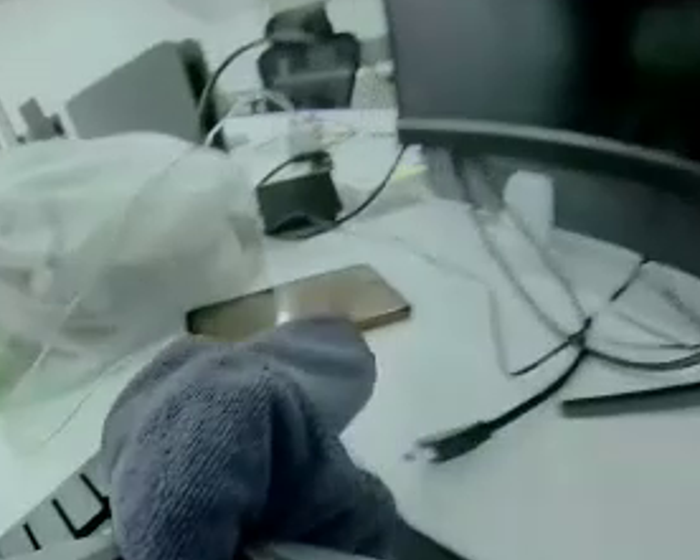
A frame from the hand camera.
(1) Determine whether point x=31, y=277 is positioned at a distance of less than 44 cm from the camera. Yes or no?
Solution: Yes.
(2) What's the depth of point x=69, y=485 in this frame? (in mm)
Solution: Maybe 132 mm.
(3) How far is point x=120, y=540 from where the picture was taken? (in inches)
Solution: Roughly 2.5 in.
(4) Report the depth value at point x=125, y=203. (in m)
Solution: 0.227 m from the camera.
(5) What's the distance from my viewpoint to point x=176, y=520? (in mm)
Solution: 65 mm.
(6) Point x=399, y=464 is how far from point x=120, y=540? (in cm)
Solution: I'd say 13.6 cm.
